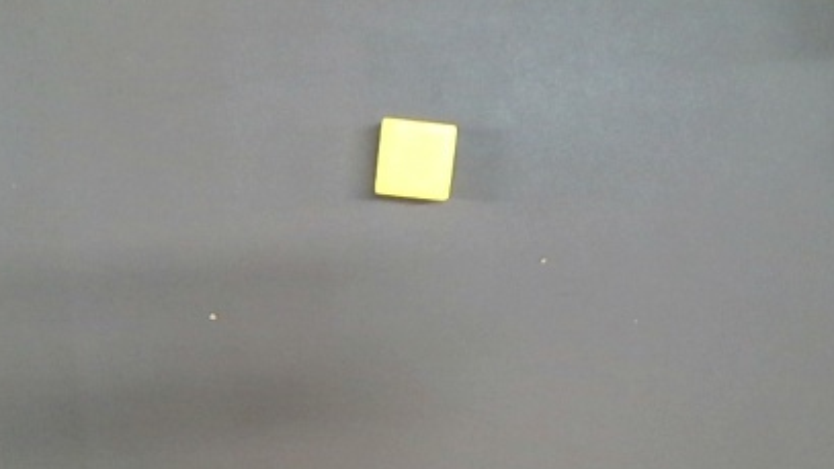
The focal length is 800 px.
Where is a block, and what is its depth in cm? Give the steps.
Position in the image: (417, 158)
Edges: (375, 156), (454, 164)
Apparent span = sqrt((454 - 375)^2 + (164 - 156)^2) = 79 px
Real span ≈ 5.2 cm
Distance = focal length * real span / apparent span = 800 * 5.2 / 79 = 52.7 cm
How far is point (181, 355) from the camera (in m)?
0.60
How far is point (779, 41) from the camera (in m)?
0.54
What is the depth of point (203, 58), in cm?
55.8
